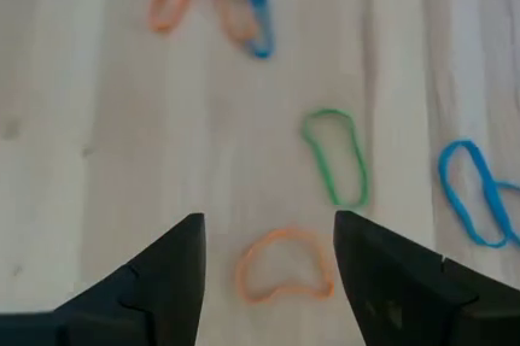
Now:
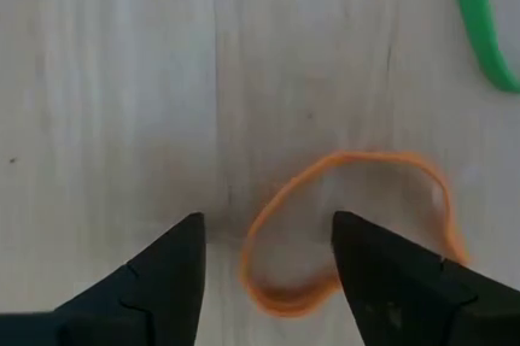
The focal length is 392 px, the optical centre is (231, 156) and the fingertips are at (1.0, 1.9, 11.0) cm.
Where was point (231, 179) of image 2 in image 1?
[232, 245]
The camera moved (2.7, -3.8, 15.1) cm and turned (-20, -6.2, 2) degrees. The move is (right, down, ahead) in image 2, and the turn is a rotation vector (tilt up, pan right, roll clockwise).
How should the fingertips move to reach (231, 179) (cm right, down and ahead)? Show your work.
In image 1: (232, 245)
Lens distortion: small
Corrected for the turn = (232, 245) rotated by (20, 6.2, -2) degrees = (275, 106)
Parallax in y = 106 - 179 = -73 px
Pixels from centre = 106 - 156 = -50 px
Depth = (focal length * move down - pixels from centre * move ahead) / parallax = (392 * (-3.8) - (-50) * 15.1) / (-73) = (-1489.6 - (-755)) / (-73) = -734.6 / (-73) = 10.1 cm
Right of the camera = (x - centre x) * depth / focal length = (231 - 231) * 10.1 / 392 = 0.0 cm
Down from the camera = (y - centre y) * depth / focal length = (179 - 156) * 10.1 / 392 = 0.6 cm
Offset = (right, down, depth) - fingertips = (0.0, 0.6, 10.1) - (1.0, 1.9, 11.0) = (-1.0, -1.3, -0.9) cm
Between the fingers? maybe
